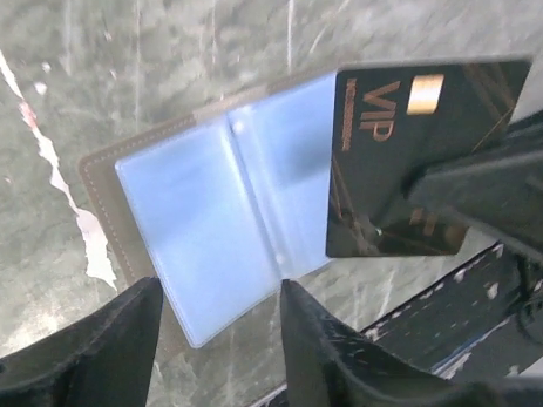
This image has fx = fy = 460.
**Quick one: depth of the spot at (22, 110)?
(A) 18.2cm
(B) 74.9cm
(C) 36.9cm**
A

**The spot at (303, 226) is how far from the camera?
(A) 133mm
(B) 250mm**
B

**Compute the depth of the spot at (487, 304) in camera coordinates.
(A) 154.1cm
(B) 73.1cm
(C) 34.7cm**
C

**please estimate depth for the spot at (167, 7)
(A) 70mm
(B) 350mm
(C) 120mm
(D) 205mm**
D

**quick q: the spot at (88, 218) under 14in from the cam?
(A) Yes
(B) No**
A

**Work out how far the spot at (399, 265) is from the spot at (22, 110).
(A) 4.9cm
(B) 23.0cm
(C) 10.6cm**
B

